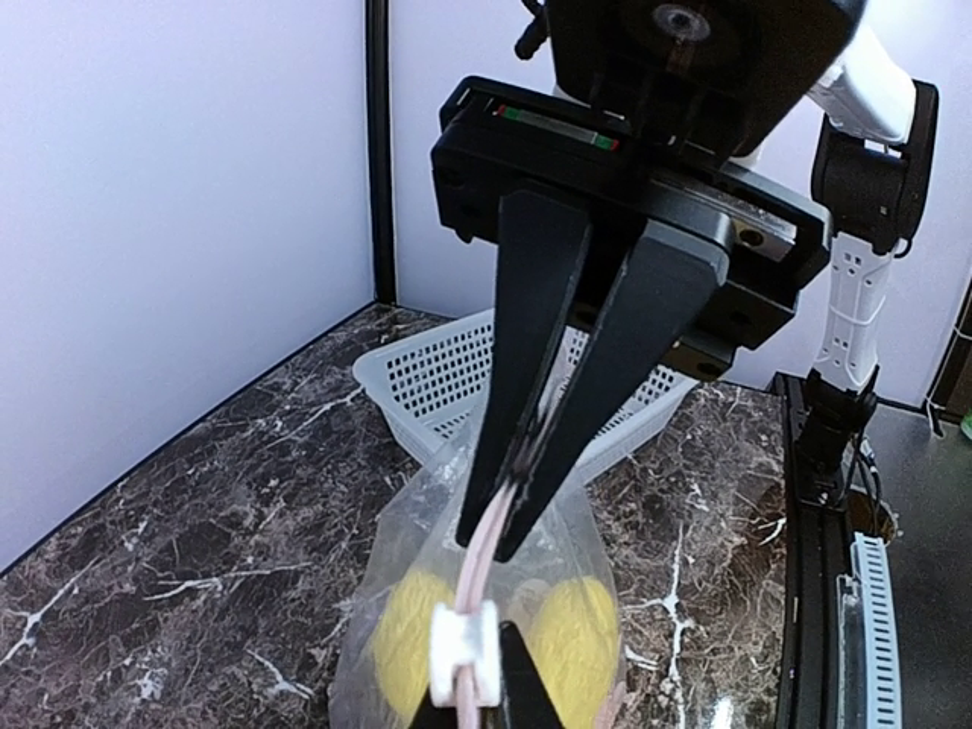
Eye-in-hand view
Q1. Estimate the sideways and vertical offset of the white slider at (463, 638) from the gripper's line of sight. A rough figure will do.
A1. left: 4 millimeters and up: 12 millimeters

